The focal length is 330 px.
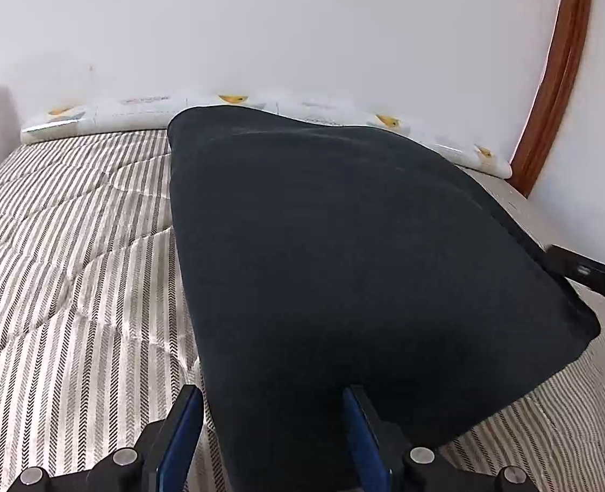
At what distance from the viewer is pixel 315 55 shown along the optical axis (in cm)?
44.7

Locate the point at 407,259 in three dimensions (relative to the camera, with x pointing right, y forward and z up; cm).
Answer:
(5.0, 15.2, -0.5)

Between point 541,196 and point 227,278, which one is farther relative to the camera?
point 541,196

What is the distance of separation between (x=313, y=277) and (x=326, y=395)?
0.156 feet

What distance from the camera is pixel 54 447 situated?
0.097m

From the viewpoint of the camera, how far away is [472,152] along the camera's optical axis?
0.590 metres

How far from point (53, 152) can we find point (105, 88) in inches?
4.87

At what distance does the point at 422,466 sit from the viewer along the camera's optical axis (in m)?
0.063

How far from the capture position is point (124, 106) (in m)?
0.370

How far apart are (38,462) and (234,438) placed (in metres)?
0.099

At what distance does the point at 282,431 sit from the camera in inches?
3.90

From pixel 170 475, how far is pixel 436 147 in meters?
0.604

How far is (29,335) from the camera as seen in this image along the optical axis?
0.138 meters

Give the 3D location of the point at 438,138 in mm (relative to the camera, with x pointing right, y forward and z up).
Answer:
(253, 564, 209)

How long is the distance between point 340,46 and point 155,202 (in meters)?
0.378

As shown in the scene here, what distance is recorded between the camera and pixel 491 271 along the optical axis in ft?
0.542

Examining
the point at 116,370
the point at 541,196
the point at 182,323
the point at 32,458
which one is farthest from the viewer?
the point at 541,196

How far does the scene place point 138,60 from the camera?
1.212ft

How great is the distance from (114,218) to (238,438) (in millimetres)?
209

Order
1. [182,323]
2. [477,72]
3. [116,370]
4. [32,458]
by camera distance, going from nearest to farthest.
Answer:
[32,458], [116,370], [182,323], [477,72]

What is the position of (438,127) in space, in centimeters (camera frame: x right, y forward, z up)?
(26.5, 58.2, 23.9)

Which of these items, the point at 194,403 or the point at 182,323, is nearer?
the point at 194,403
